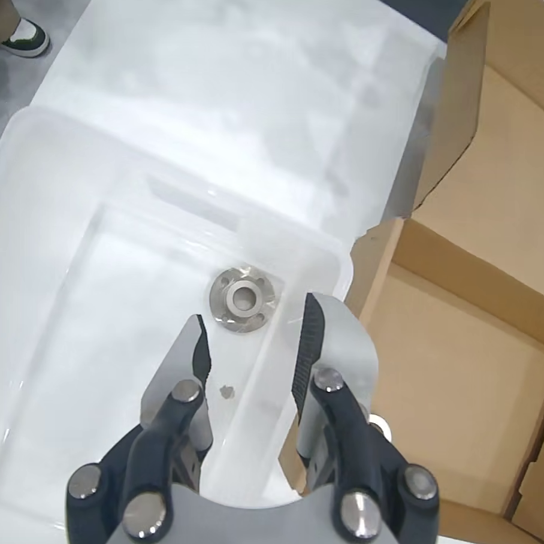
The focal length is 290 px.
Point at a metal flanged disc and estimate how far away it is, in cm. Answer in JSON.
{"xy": [241, 296], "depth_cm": 25.6}
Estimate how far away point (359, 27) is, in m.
0.274
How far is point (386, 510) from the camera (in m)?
0.063
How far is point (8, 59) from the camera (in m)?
0.767
